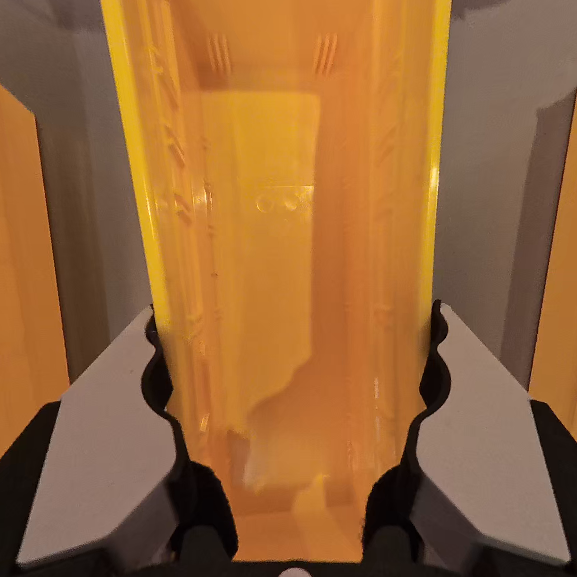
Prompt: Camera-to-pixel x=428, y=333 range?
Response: 12.6 cm

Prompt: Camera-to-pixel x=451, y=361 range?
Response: 9.6 cm

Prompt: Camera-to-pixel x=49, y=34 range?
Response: 24.2 cm

